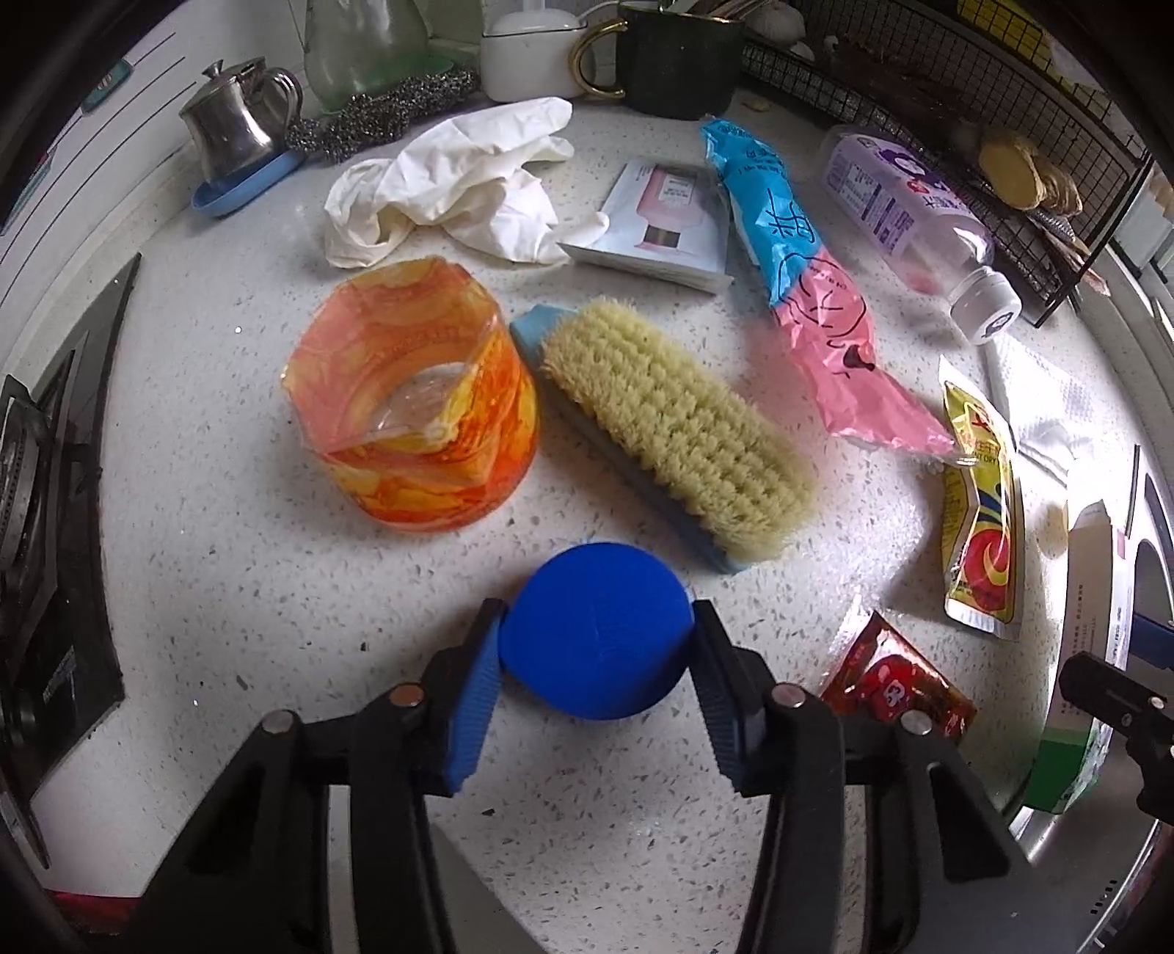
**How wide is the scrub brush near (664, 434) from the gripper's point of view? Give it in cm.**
About 3.7 cm across.

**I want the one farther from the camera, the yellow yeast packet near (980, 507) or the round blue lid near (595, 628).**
The more distant is the yellow yeast packet.

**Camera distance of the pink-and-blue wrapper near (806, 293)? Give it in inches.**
5.7 in, roughly.

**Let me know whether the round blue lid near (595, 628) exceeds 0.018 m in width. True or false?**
true

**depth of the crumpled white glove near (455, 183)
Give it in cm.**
The camera is 13.8 cm from the crumpled white glove near (455, 183).

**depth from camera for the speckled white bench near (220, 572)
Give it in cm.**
Approximately 12.2 cm.

